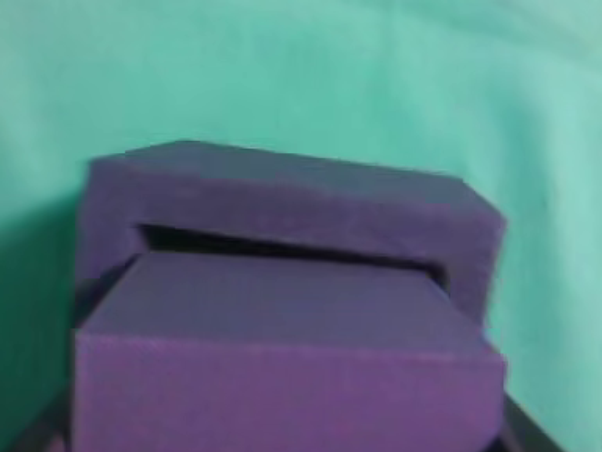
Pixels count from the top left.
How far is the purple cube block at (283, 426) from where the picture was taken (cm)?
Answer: 10.3
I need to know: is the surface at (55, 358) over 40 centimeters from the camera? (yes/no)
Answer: no
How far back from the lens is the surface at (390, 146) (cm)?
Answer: 21.9
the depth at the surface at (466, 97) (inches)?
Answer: 8.5
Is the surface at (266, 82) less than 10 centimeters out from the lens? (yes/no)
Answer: no
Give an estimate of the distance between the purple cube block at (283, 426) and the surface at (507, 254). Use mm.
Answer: 134
